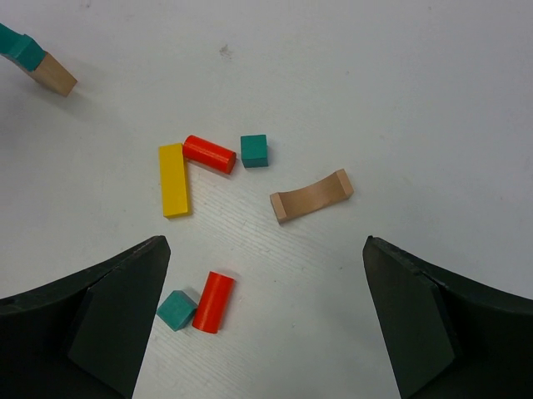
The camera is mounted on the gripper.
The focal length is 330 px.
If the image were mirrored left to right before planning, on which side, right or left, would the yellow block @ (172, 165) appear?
right
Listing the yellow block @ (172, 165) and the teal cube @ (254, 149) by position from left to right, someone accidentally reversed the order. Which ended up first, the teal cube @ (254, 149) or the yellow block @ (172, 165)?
the teal cube
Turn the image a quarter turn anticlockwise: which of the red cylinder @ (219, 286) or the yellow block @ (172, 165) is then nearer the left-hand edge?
the yellow block
